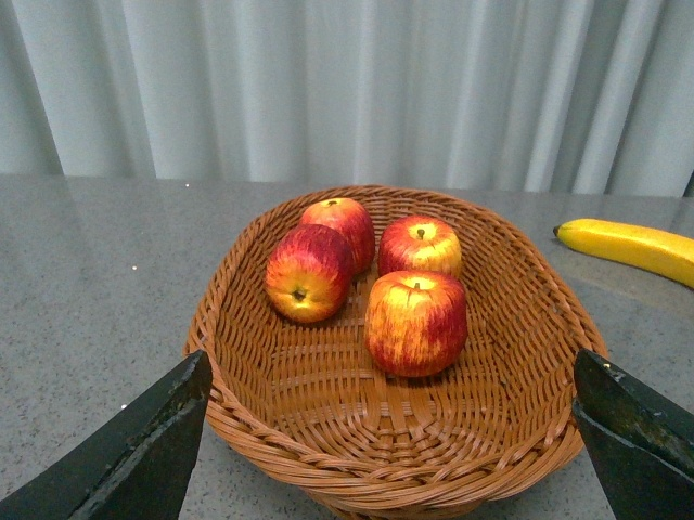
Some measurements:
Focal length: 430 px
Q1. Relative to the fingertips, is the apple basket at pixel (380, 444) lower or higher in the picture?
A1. In the picture, the apple basket at pixel (380, 444) appears lower than the fingertips.

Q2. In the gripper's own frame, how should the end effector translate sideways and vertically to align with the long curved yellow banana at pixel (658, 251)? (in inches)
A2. You'd move 11.9 inches to the right and 5.2 inches down.

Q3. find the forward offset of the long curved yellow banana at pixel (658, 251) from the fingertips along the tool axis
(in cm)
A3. About 30.0 centimetres.

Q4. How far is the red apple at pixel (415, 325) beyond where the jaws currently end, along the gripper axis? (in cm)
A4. 12.7 centimetres ahead.

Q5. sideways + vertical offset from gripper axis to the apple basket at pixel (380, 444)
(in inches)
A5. To center the apple basket at pixel (380, 444) on the tool axis, the gripper moves 0.4 inches to the right and 5.6 inches down.

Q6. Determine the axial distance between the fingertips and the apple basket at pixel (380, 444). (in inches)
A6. Roughly 3.3 inches ahead of the tips.

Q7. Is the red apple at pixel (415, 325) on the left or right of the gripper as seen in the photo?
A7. For the red apple at pixel (415, 325), it's right.

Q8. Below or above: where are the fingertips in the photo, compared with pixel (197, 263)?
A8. The fingertips appear below pixel (197, 263) in the photo.

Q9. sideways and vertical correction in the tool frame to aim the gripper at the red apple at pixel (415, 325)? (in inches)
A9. The alignment correction needed for the red apple at pixel (415, 325) in the gripper frame is 1.3 inches to the right and 3.5 inches down.

